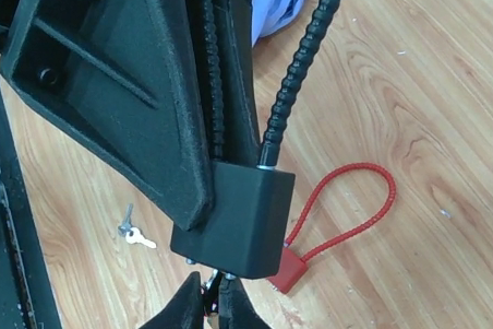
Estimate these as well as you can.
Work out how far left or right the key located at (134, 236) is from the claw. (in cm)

9.3 cm to the left

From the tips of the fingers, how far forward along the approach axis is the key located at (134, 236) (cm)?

20.6 cm

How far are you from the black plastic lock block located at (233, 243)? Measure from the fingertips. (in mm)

24 mm

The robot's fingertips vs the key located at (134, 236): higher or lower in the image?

lower

